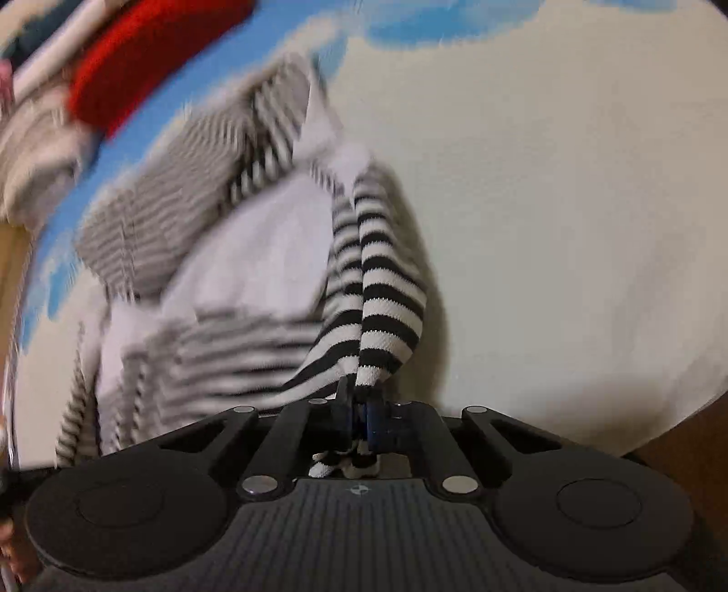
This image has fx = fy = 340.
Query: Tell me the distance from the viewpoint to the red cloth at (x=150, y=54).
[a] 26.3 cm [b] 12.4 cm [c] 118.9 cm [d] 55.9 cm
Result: [d] 55.9 cm
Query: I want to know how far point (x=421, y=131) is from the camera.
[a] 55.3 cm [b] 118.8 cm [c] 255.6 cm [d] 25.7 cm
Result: [d] 25.7 cm
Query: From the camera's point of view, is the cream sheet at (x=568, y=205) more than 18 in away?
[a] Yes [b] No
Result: [b] No
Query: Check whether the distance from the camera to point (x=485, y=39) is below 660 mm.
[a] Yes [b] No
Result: [a] Yes
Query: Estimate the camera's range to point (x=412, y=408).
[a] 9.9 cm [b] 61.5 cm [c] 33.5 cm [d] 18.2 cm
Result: [a] 9.9 cm
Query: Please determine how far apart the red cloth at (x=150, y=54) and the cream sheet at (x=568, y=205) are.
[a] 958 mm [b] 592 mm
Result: [a] 958 mm
